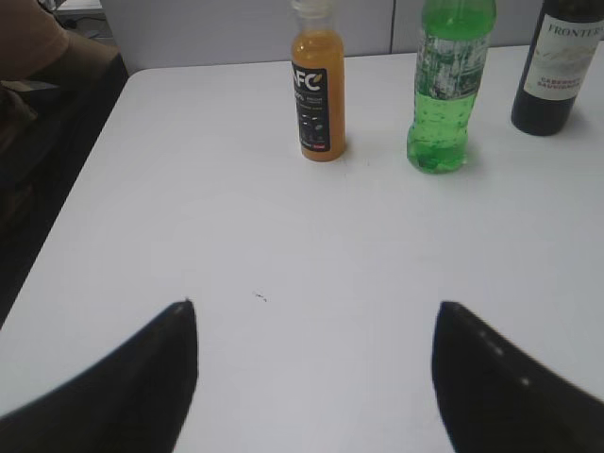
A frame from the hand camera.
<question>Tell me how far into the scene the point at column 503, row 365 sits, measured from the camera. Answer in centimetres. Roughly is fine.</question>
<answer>9 centimeters from the camera.</answer>
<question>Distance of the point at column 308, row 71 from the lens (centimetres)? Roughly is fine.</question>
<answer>About 44 centimeters from the camera.</answer>
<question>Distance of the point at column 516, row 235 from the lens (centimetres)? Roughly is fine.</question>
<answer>About 43 centimeters from the camera.</answer>
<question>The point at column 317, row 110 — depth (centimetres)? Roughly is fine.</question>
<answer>About 47 centimeters.</answer>
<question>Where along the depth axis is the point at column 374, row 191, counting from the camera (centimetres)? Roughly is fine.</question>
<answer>Estimated at 49 centimeters.</answer>
